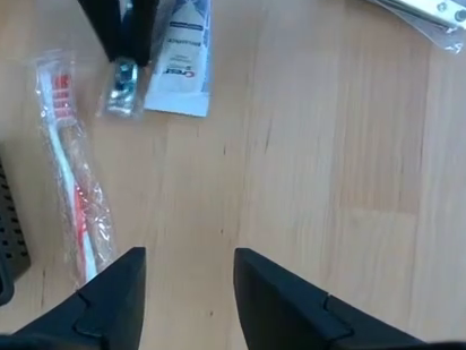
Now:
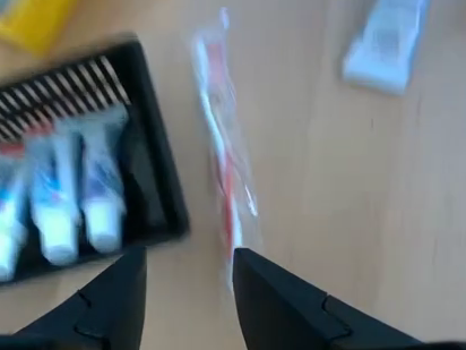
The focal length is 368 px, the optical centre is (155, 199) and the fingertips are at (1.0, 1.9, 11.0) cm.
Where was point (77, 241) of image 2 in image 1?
out of view
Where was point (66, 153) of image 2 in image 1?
out of view
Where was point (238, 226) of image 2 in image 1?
[92, 263]
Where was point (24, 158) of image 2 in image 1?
out of view
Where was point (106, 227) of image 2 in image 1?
out of view
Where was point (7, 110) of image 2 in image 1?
out of view
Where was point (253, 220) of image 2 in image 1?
[109, 252]
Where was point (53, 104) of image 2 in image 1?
out of view
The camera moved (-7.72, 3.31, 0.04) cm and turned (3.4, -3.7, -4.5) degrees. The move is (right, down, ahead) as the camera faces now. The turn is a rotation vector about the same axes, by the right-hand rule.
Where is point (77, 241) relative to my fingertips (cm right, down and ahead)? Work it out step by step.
Same point in image 1: out of view, so can't triangulate
Depth ≈ 19.4 cm
Right of the camera = (x - centre x) * depth / focal length = (77 - 155) * 19.4 / 368 = -4.1 cm
Down from the camera = (y - centre y) * depth / focal length = (241 - 199) * 19.4 / 368 = 2.2 cm
Offset = (right, down, depth) - fingertips = (-4.1, 2.2, 19.4) - (1.0, 1.9, 11.0) = (-5.1, 0.3, 8.4) cm
Would closing now pinch that exact spot? no
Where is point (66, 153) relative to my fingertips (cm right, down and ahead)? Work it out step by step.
Same point in image 1: out of view, so can't triangulate
Depth ≈ 21.7 cm
Right of the camera = (x - centre x) * depth / focal length = (66 - 155) * 21.7 / 368 = -5.2 cm
Down from the camera = (y - centre y) * depth / focal length = (153 - 199) * 21.7 / 368 = -2.7 cm
Offset = (right, down, depth) - fingertips = (-5.2, -2.7, 21.7) - (1.0, 1.9, 11.0) = (-6.2, -4.6, 10.7) cm
Would closing now pinch that exact spot? no
